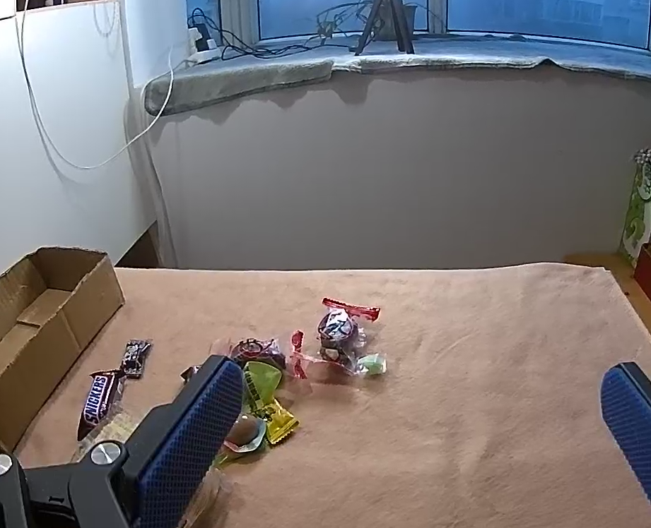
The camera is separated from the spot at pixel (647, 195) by 28.3 inches.
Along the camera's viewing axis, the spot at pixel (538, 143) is 30.4 inches out.
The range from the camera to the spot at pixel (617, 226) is 32.9 inches.
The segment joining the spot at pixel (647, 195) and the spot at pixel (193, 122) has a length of 38.6 inches.
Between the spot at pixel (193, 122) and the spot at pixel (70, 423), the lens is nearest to the spot at pixel (70, 423).
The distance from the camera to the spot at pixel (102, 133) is 30.7 inches.
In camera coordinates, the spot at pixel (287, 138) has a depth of 33.8 inches.
